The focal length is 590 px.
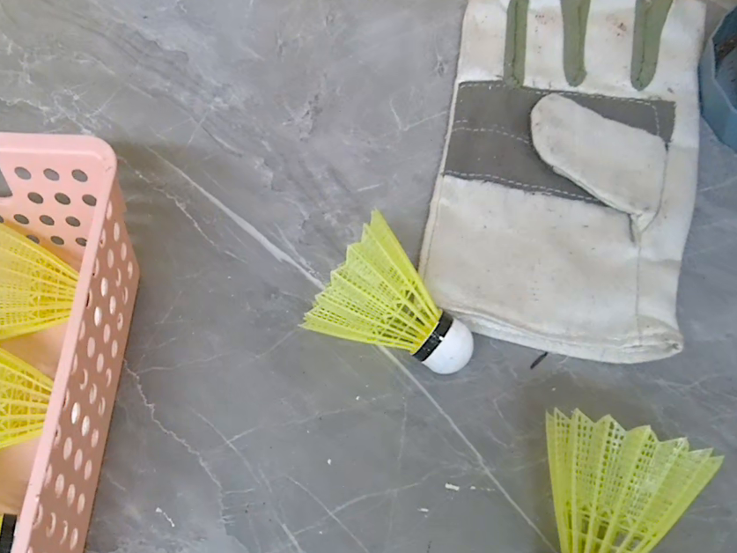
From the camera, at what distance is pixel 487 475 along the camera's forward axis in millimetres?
295

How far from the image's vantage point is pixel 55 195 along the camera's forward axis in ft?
0.890

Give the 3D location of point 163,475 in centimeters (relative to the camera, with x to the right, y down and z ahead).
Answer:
(-10.0, 9.1, 27.1)

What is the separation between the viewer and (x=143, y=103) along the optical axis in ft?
1.312

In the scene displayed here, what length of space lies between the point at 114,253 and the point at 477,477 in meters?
0.202

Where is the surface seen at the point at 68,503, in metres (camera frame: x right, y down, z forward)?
(-0.125, 0.088, 0.220)

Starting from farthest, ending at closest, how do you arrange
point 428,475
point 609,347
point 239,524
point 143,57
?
point 143,57
point 609,347
point 428,475
point 239,524

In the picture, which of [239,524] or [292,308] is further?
[292,308]

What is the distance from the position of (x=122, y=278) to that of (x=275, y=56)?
0.208 meters

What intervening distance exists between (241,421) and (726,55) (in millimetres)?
363

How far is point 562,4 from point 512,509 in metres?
0.323

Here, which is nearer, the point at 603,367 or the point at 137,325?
the point at 137,325

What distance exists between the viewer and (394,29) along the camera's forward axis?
456 mm

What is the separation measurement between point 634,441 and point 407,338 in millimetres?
101

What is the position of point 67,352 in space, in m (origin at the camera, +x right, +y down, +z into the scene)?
(-0.117, 0.027, 0.211)

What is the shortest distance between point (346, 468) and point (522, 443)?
0.085m

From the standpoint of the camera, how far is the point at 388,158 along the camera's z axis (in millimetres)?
394

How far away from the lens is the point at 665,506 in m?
0.253

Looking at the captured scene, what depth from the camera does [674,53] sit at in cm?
44.6

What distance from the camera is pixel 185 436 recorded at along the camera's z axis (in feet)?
0.927

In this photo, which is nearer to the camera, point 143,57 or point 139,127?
point 139,127

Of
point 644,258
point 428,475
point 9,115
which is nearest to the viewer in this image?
point 428,475

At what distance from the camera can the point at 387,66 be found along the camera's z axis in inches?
17.19
